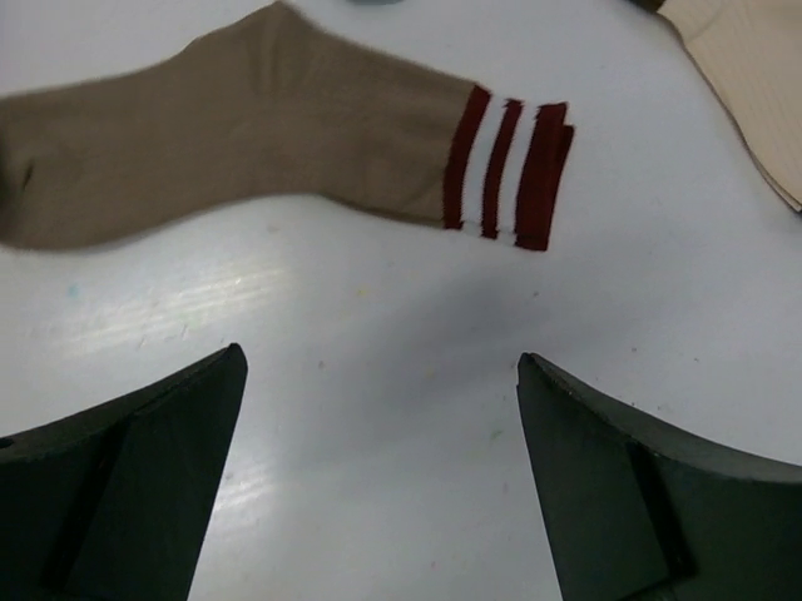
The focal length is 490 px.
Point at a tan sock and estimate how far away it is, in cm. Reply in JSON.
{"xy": [271, 105], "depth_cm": 24.7}
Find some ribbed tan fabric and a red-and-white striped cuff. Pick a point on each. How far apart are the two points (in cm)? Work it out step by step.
Ribbed tan fabric: at (744, 43), depth: about 27.8 cm
Red-and-white striped cuff: at (510, 144), depth: about 26.5 cm
Gap across the image: about 15.2 cm
Depth gap = 27.8 - 26.5 = 1.3 cm
Total distance = sqrt(gap across the image^2 + depth gap^2) = sqrt(15.2^2 + 1.3^2) = 15.3 cm
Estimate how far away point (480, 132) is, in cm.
26.3
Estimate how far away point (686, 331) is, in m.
0.284
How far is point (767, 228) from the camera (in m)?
0.289
